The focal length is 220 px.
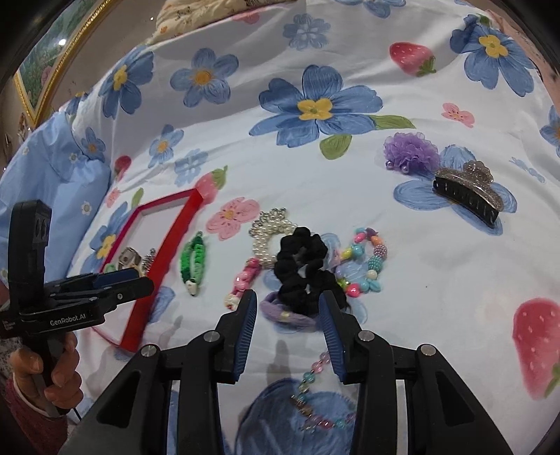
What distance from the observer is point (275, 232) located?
0.246 meters

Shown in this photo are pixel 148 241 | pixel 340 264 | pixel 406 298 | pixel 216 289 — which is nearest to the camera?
pixel 406 298

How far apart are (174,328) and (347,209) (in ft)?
0.769

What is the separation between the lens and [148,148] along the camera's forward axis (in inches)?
20.83

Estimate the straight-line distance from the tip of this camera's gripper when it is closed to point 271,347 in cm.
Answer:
6.3

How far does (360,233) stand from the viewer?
0.655ft

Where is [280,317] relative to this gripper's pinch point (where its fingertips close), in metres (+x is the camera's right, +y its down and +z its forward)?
(-0.004, 0.025, 0.034)

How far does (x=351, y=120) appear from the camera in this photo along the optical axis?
34.2 centimetres

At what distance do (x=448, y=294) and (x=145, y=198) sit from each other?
0.614m

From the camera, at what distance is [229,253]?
0.253 meters

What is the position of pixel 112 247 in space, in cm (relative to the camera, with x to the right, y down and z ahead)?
(-36.7, 1.7, 35.1)

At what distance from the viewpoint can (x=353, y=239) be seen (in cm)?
20.4

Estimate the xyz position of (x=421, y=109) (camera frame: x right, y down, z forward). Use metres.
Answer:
(0.272, -0.261, 0.306)

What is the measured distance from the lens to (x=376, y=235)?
7.64 inches

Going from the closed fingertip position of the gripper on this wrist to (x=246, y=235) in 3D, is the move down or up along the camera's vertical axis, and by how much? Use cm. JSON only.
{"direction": "up", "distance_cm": 4.2}

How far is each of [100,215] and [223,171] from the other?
524 millimetres

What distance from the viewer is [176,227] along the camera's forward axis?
30.2cm

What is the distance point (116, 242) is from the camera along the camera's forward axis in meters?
0.361

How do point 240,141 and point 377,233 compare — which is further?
point 240,141

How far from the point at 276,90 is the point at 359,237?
41.8 cm

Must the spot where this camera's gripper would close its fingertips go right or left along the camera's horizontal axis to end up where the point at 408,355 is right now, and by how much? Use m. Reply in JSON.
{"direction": "right", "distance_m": 0.049}

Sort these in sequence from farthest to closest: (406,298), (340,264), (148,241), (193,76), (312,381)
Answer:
(193,76)
(148,241)
(340,264)
(406,298)
(312,381)

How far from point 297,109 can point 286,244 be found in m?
0.358

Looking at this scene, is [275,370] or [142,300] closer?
[275,370]

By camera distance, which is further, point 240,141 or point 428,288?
point 240,141

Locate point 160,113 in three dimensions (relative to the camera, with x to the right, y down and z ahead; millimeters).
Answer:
(-347, -354, 452)

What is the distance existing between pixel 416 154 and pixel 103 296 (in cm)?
35.8
